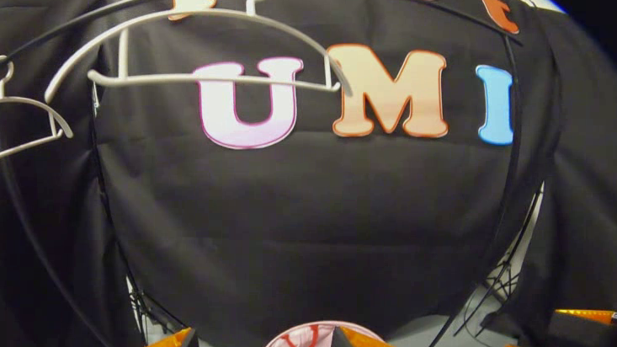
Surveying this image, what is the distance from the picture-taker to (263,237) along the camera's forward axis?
768 mm

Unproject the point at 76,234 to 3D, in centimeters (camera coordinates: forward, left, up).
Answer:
(57.7, 70.6, -17.6)

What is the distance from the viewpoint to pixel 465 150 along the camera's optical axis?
72.1cm

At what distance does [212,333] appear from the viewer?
2.779 ft

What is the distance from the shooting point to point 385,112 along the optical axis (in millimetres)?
710

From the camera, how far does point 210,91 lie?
0.721 m

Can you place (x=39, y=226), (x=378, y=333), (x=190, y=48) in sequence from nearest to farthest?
(x=39, y=226), (x=190, y=48), (x=378, y=333)

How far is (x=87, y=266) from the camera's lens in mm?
606

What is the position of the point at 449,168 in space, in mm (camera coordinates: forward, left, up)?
(734, -426, 38)

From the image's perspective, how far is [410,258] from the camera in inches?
31.39

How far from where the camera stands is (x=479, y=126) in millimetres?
703

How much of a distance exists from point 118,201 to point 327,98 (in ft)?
2.410

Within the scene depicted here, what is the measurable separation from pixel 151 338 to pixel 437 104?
1.556 meters

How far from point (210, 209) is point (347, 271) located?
487 mm

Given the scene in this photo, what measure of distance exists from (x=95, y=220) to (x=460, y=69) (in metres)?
1.260

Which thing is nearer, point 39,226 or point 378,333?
point 39,226

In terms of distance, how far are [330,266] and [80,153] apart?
2.921ft

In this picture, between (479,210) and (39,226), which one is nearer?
(39,226)

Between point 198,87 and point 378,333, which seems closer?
point 198,87

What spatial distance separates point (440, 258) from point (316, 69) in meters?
0.767

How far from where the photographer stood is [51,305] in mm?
413

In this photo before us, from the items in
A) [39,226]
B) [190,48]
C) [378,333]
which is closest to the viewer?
[39,226]

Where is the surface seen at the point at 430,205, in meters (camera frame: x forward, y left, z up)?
(0.758, -0.374, -0.091)
